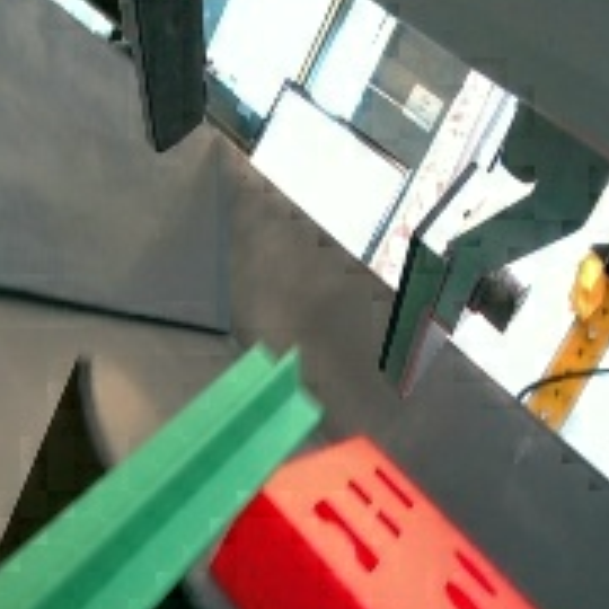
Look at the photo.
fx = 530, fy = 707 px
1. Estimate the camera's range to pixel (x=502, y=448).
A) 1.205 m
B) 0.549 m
B
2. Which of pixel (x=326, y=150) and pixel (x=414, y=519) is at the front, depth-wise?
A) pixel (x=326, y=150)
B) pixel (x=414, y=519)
B
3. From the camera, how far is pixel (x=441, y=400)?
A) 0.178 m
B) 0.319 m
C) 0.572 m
C
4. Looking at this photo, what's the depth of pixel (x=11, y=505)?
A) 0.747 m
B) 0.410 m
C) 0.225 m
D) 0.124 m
C
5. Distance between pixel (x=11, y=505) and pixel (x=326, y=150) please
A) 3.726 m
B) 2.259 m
B
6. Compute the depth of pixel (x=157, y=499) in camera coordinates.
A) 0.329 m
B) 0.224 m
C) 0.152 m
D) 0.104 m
C
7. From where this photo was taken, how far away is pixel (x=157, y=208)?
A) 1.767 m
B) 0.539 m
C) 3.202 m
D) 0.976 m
B
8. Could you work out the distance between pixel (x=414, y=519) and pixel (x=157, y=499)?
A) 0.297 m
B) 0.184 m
A
